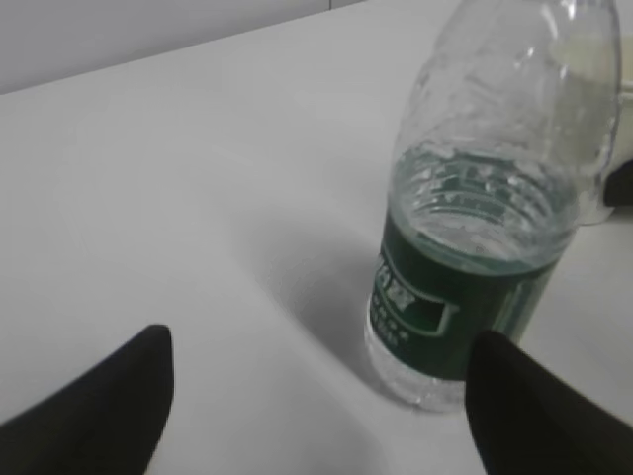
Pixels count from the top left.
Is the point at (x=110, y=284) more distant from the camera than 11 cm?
yes
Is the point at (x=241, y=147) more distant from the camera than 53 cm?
no
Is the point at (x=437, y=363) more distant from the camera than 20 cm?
no
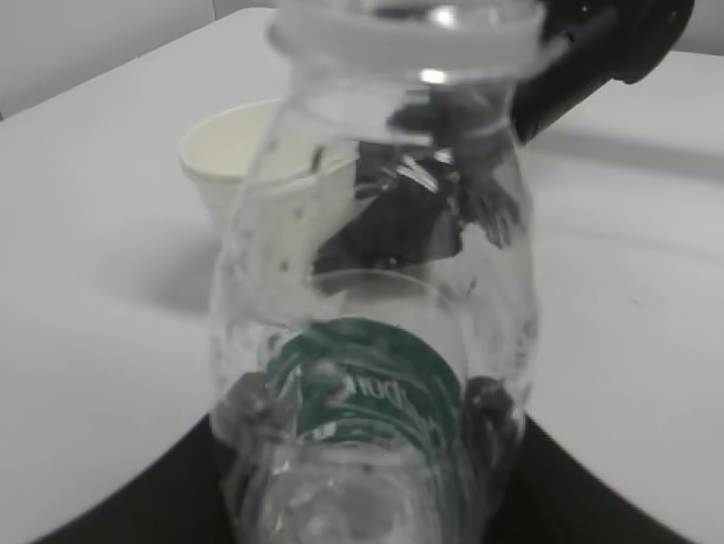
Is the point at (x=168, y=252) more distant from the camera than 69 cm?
no
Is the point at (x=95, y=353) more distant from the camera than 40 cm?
no
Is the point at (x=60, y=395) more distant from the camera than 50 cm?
no
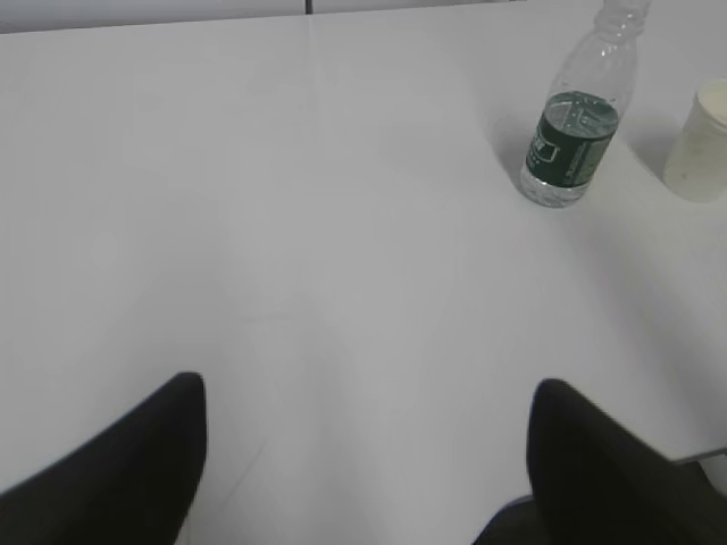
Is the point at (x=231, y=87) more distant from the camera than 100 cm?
no
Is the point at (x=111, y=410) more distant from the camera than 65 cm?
no
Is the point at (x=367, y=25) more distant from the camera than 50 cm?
yes
